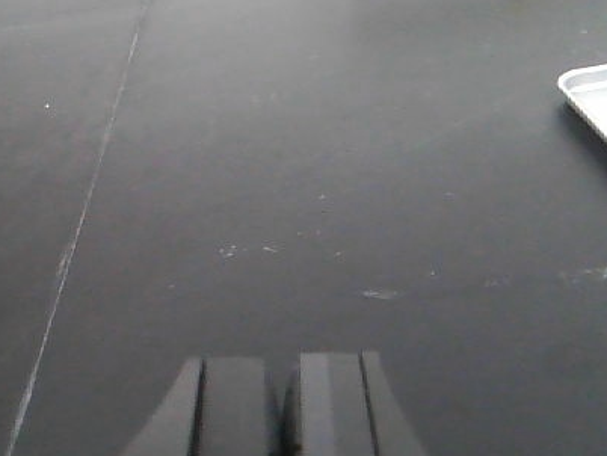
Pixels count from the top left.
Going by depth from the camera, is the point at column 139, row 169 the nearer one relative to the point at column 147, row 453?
no
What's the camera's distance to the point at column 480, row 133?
approx. 41.9 cm
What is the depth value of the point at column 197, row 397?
approx. 10.2 cm
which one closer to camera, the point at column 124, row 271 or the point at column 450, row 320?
the point at column 450, row 320
